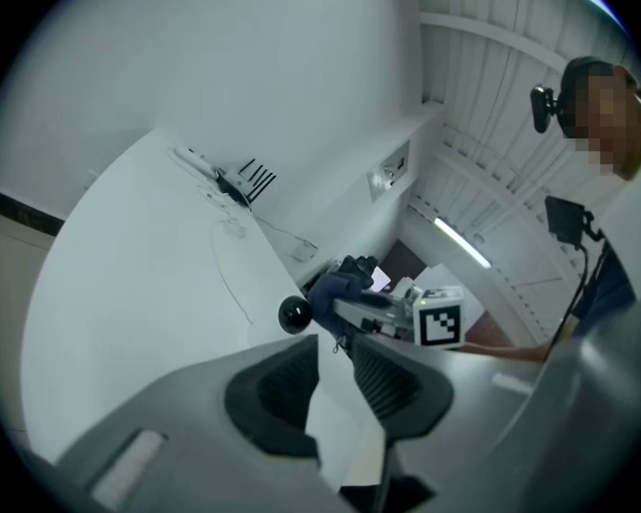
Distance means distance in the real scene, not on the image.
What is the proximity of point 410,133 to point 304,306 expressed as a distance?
1.682 m

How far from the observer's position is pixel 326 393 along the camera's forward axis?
259 mm

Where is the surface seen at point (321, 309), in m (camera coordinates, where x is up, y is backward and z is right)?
(-0.085, -0.251, 0.001)

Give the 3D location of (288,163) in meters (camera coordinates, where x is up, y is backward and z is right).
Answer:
(0.639, -1.017, -0.226)

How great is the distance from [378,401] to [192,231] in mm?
440

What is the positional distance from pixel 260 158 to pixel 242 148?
130 mm

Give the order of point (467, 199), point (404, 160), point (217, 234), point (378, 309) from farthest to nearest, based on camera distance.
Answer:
1. point (467, 199)
2. point (404, 160)
3. point (217, 234)
4. point (378, 309)

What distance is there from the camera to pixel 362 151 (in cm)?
121.5

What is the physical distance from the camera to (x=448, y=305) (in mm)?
142

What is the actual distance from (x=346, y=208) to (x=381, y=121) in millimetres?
862

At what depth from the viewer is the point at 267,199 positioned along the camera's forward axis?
113.3 centimetres

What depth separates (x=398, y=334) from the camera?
165mm

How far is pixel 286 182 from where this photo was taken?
44.09 inches

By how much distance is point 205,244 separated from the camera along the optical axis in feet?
1.098

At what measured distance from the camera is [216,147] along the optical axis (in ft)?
2.255

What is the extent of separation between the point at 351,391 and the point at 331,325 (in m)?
0.223

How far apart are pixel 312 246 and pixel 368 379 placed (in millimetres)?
1488

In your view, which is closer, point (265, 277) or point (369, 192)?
point (265, 277)

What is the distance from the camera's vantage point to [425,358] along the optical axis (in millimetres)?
62

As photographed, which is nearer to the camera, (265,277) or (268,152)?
(265,277)

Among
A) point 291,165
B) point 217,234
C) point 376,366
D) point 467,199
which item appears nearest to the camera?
point 376,366

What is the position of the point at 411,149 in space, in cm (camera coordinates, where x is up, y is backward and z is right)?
(107.9, -130.7, 90.3)

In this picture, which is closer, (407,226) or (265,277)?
(265,277)
